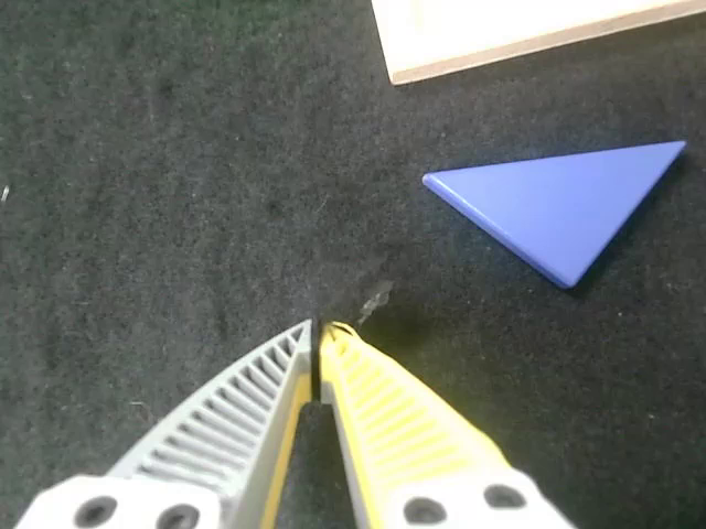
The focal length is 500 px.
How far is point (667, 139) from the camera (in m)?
0.133
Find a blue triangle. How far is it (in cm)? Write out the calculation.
Pixel: (563, 211)
Edges: (553, 156), (570, 287)
Size in the image = sqrt((570 - 553)**2 + (287 - 156)**2) = 132 px
True size ~ 3.5 cm
Distance = focal length * true size / size in the image = 500 * 3.5 / 132 = 13.3 cm
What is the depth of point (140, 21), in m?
0.152
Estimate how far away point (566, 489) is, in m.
0.127
